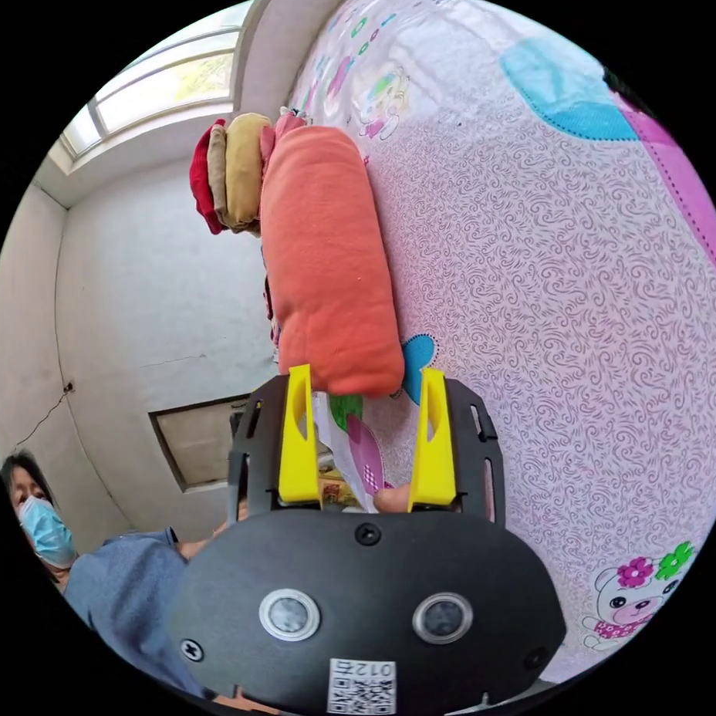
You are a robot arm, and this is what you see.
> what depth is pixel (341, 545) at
That's 0.040m.
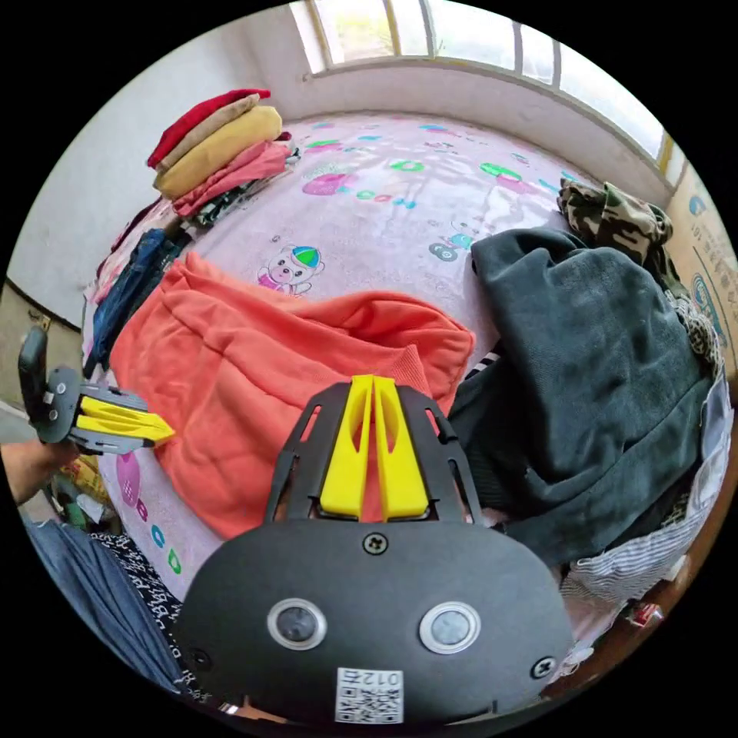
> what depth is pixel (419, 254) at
That's 0.348m.
